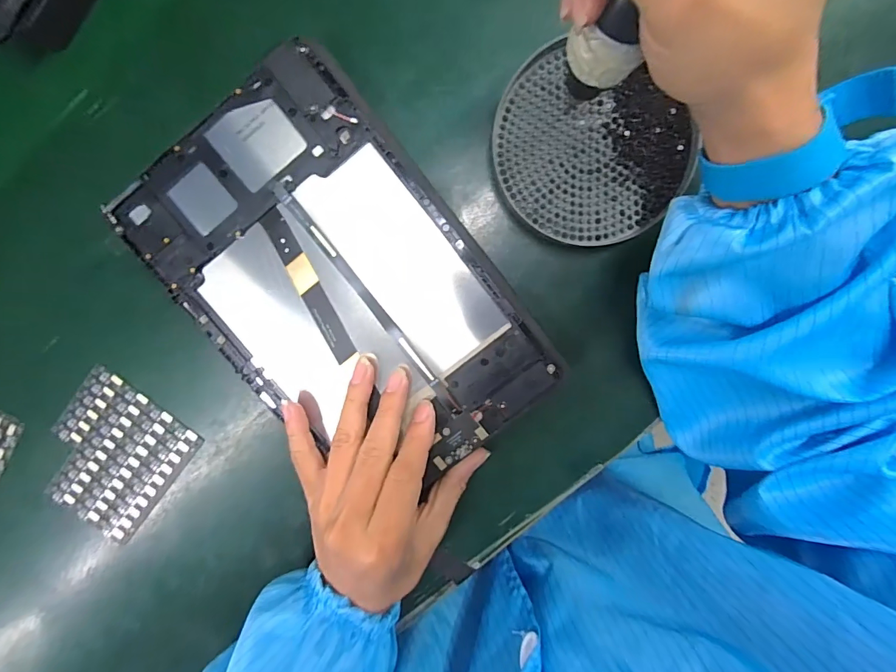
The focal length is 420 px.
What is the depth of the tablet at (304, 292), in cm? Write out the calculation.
Edge pixels: (203, 118), (484, 445)
True size ≈ 24.9 cm
Apparent size = √((484 - 203)² + (445 - 118)²) = 431 px
Depth = focal length · true size / apparent size = 420 · 24.9 / 431 = 24.3 cm
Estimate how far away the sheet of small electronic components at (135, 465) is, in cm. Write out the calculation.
Edge pixels: (144, 394), (62, 505)
True size ≈ 9.2 cm
Apparent size = √((144 - 62)² + (505 - 394)²) = 138 px
Depth = focal length · true size / apparent size = 420 · 9.2 / 138 = 28.0 cm
